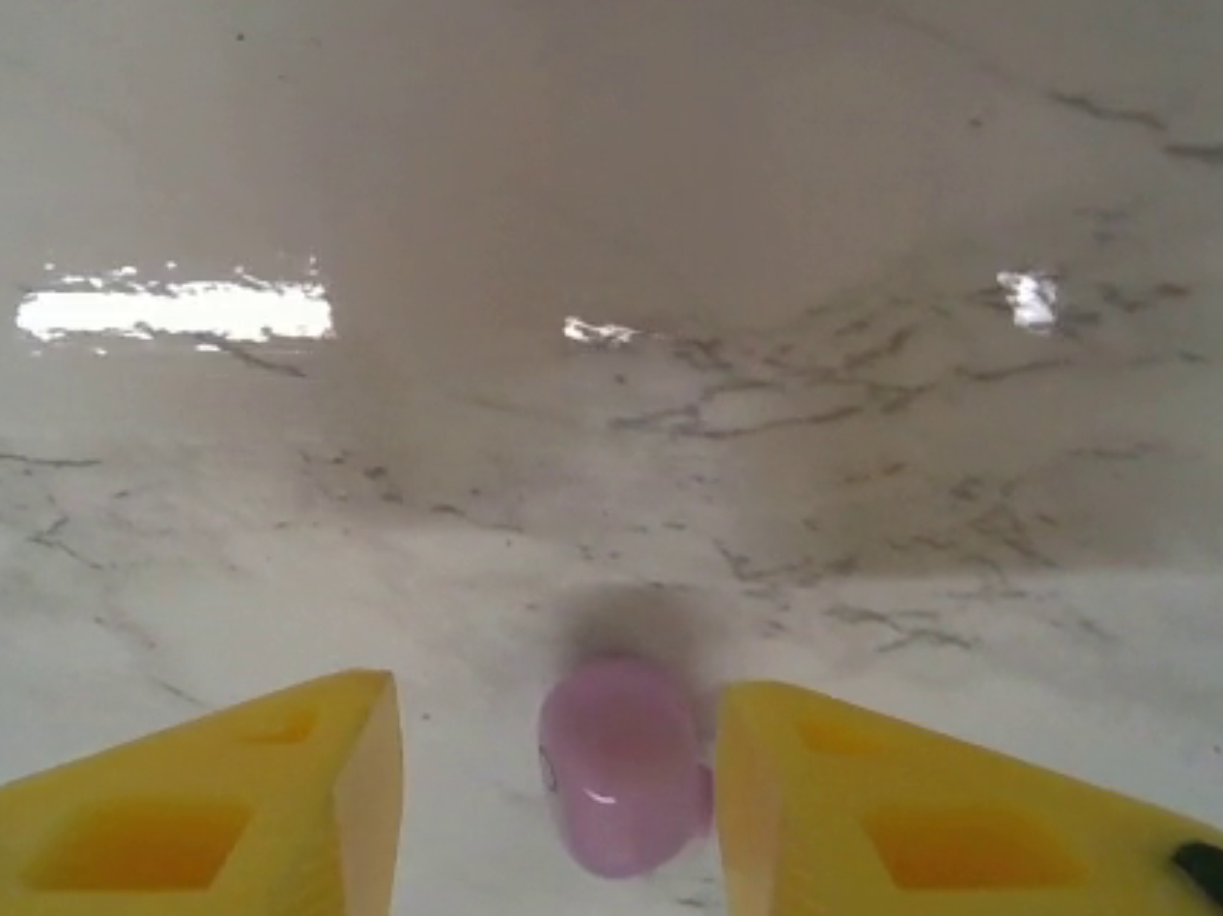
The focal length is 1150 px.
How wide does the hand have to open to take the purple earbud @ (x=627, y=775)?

approximately 1.4 cm

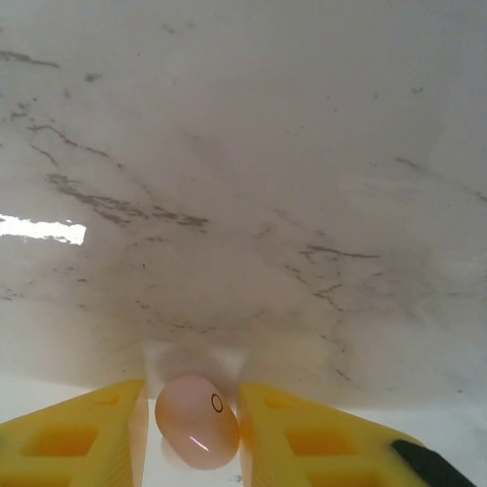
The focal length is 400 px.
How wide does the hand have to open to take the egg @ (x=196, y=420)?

approximately 1.5 cm

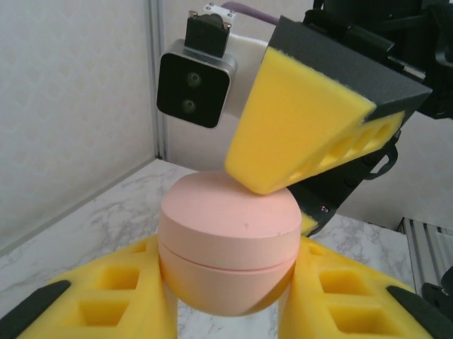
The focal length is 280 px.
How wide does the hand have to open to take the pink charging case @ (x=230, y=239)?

approximately 3.4 cm

